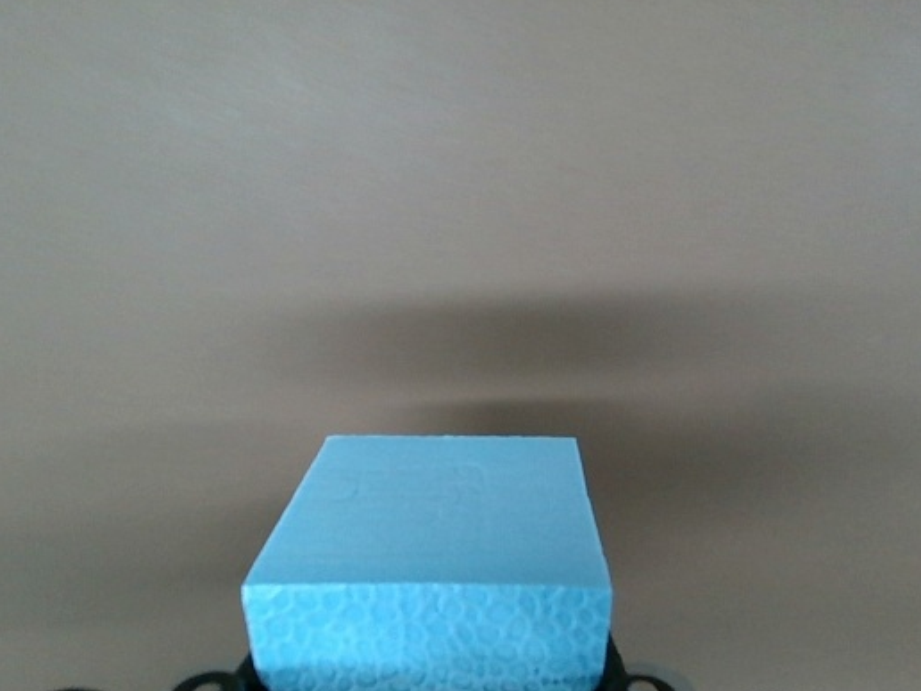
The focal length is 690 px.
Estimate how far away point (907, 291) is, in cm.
28.0
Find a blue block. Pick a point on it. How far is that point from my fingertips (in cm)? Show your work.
Where the fingertips would meet: at (444, 624), depth ≈ 16.4 cm
Blue block: at (429, 597), depth ≈ 11.7 cm
Forward = object depth − fingertip depth = 11.7 − 16.4 = -4.7 cm
Right of the fingertips ≈ 0.1 cm
Down from the fingertips ≈ -2.3 cm
Total distance = √(forward² + right² + down²) = √((-4.7)² + 0.1² + (-2.3)²) = 5.2 cm
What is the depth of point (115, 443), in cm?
26.5
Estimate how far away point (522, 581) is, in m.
0.118
